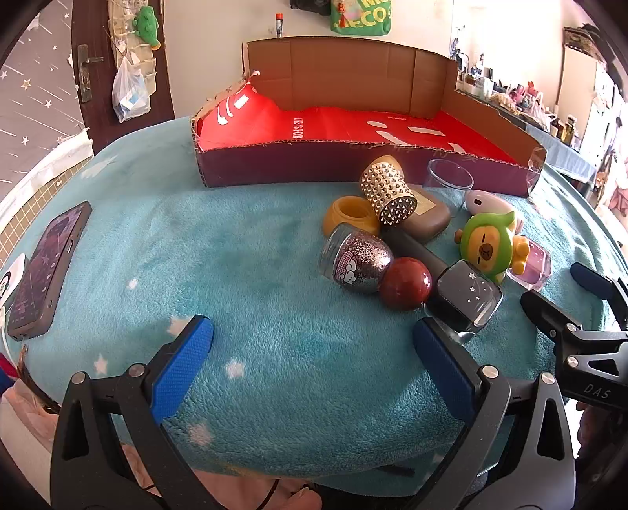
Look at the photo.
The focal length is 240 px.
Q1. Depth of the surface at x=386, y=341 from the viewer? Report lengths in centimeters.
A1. 10.3

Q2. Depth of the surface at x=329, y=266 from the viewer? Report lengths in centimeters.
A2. 11.5

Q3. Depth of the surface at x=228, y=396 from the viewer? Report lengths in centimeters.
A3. 8.3

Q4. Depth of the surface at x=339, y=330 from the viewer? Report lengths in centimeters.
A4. 10.7

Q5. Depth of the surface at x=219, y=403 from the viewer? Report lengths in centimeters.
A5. 8.1

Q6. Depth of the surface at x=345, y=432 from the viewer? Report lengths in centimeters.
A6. 7.4

